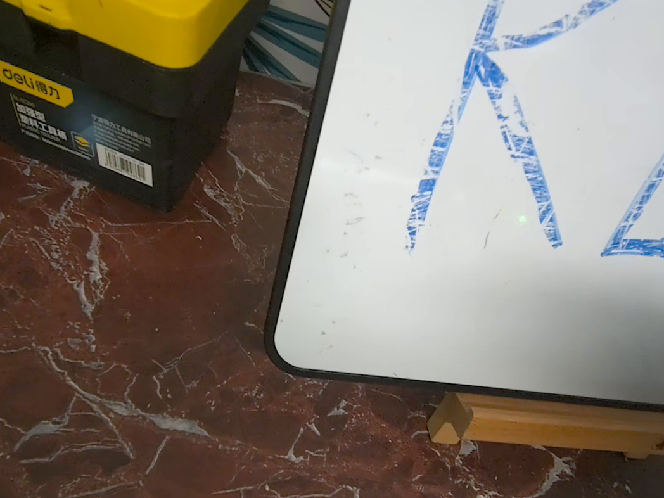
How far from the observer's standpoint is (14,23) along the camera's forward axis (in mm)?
218

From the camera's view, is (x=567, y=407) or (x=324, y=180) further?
(x=567, y=407)

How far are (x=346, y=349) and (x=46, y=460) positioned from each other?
0.17m

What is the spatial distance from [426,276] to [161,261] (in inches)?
7.48

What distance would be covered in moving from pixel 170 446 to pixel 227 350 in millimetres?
68

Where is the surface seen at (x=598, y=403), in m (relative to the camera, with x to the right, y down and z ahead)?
(0.170, 0.095, 0.293)

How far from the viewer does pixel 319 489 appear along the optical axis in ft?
0.81

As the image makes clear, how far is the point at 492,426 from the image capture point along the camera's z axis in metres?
0.25

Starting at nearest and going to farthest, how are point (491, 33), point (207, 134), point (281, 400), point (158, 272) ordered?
point (491, 33) < point (281, 400) < point (158, 272) < point (207, 134)

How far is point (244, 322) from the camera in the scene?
0.971 ft

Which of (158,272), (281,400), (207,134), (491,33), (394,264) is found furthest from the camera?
(207,134)

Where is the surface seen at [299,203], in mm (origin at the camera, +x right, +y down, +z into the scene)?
(-16, -19, 191)

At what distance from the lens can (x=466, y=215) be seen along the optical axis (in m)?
0.21

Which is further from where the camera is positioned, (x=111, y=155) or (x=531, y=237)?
(x=111, y=155)

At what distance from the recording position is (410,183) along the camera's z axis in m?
0.20

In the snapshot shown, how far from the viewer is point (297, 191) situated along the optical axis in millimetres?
189

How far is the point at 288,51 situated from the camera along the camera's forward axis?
0.50 m

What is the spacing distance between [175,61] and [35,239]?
16.3cm

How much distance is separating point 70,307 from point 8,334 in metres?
0.04

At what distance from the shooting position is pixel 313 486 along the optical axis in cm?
24.8

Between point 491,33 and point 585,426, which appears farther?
point 585,426

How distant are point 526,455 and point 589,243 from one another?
0.518 feet

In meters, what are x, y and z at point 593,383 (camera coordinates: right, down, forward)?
(0.160, 0.079, 0.282)
